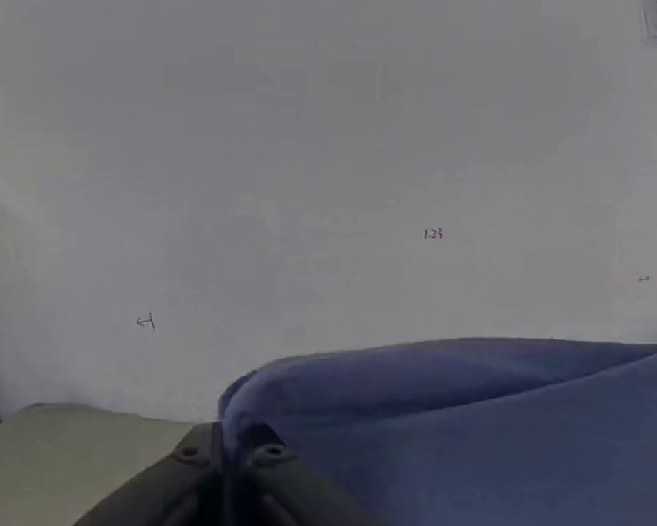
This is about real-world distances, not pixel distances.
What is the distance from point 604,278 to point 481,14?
0.654 m

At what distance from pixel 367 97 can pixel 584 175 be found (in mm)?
509

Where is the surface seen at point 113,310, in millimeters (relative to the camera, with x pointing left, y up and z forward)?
(500, -117, 893)

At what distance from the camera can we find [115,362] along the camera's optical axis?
0.941m

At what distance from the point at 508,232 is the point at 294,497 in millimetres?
879

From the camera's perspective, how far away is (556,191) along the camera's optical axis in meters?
0.831

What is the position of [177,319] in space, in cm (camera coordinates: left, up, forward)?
(33.7, -13.1, 90.2)

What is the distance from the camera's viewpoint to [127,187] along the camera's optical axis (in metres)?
0.797

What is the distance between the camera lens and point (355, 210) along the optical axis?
0.831 m

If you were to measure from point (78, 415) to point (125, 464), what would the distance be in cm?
24.3

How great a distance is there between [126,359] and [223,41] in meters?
0.769

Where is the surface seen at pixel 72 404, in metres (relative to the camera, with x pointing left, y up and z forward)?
(0.682, -0.400, 0.960)

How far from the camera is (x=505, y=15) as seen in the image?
708mm

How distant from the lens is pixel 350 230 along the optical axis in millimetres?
844

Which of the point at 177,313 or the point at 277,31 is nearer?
the point at 277,31

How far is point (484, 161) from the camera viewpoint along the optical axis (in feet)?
2.643

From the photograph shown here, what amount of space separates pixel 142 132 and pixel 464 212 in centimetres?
67.3

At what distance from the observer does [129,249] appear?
2.768ft

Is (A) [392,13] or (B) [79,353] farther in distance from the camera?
(B) [79,353]

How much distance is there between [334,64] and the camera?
2.411ft
